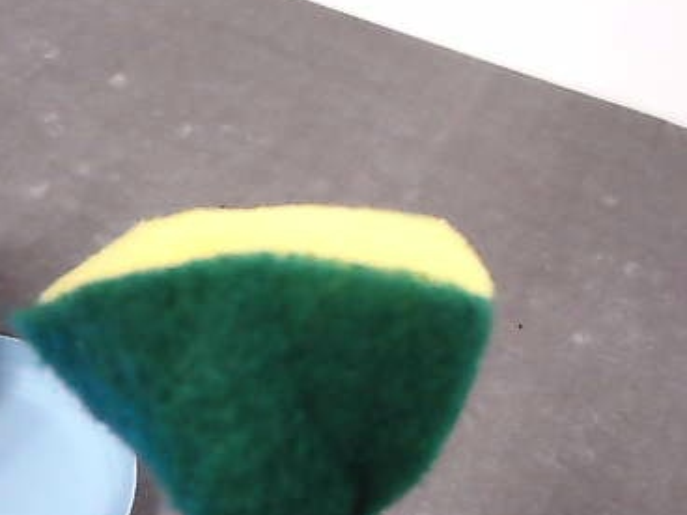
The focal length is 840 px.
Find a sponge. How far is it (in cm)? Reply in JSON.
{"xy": [280, 355], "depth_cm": 9.1}
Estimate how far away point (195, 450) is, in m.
0.094
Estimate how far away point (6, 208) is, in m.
0.585
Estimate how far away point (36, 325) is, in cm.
9.6
